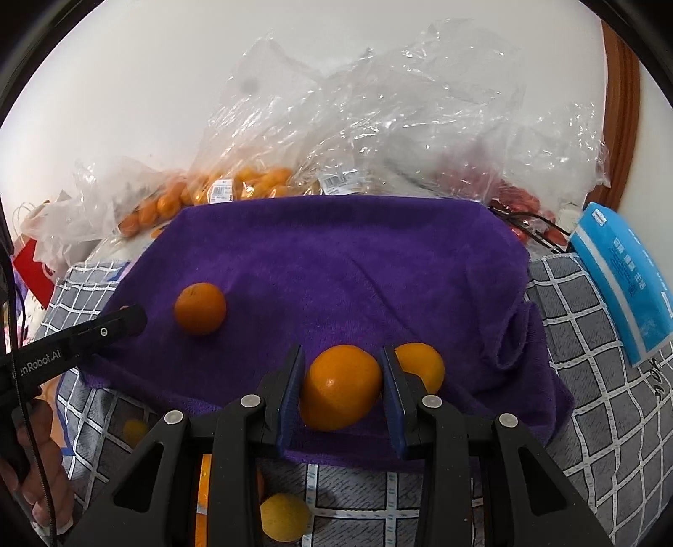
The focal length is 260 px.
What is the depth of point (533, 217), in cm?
22.1
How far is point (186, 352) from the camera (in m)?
0.163
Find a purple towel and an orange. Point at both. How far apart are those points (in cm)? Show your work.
Purple towel: at (323, 272), depth ≈ 20.8 cm
Orange: at (342, 382), depth ≈ 9.3 cm
Difference in the image plane ≈ 5.0 cm
Depth difference = 20.8 - 9.3 = 11.5 cm
Total distance = √(difference in the image plane² + depth difference²) = √(5.0² + 11.5²) = 12.5 cm
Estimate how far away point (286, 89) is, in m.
0.242
